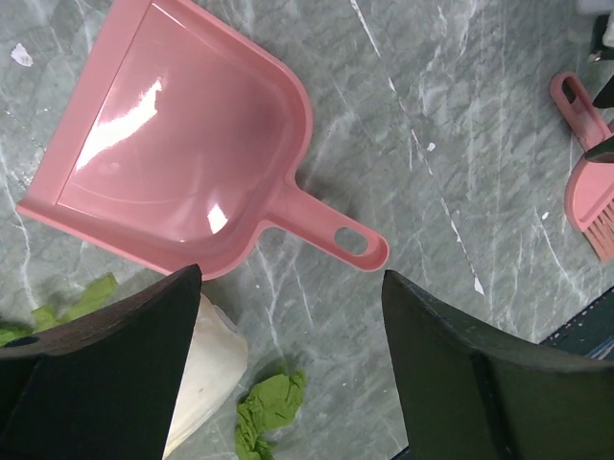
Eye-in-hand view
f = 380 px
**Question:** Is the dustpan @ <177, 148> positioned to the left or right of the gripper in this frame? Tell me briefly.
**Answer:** The answer is left.

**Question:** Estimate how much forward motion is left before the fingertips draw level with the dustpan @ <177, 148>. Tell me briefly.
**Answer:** 4.0 in along the approach axis.

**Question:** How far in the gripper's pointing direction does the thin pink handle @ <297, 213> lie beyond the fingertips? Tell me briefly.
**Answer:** Looks like 2.9 in.

